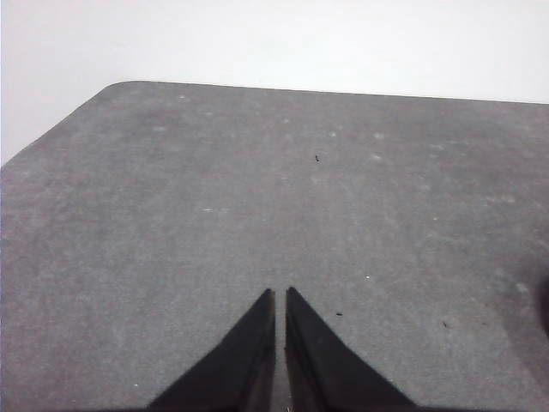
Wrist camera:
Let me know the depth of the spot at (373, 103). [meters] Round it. 0.68 meters.
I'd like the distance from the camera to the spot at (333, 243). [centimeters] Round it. 34 centimeters.
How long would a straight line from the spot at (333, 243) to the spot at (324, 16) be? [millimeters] 470 millimeters.
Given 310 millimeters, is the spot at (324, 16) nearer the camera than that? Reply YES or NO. NO.
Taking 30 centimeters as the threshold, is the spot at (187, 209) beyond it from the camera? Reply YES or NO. YES.
